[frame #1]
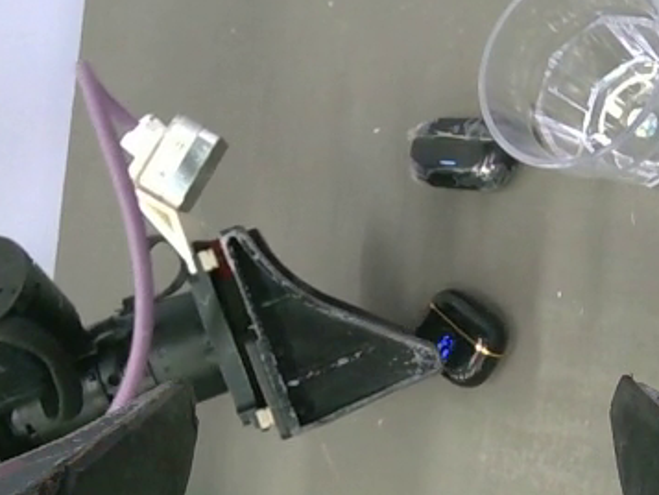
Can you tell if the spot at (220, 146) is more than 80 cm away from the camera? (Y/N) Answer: N.
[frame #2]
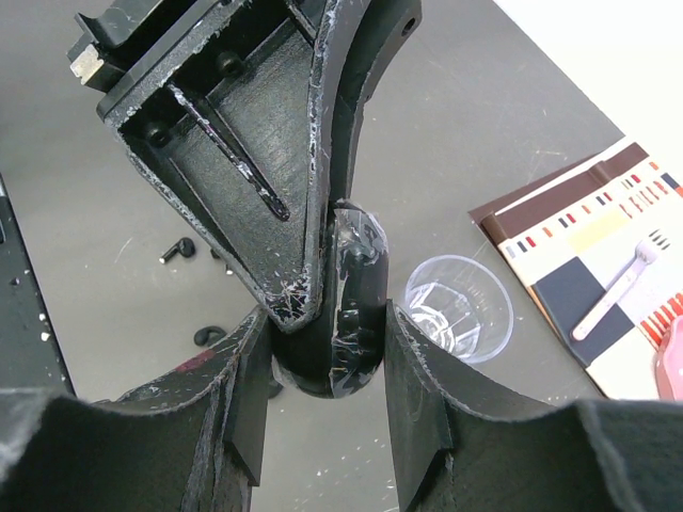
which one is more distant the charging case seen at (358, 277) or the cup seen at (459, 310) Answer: The cup.
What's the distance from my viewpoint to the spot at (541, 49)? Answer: Approximately 62.5 cm.
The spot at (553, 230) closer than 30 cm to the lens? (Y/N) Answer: N.
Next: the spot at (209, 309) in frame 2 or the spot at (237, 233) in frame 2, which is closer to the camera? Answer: The spot at (237, 233) in frame 2.
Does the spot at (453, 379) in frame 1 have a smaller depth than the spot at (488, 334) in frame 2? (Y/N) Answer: N.
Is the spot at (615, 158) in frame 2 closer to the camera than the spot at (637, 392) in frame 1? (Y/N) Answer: N.
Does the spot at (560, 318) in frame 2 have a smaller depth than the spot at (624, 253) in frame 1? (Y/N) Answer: N.
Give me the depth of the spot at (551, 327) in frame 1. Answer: Approximately 36.8 cm.
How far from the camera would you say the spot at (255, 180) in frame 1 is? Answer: Approximately 55.2 cm.
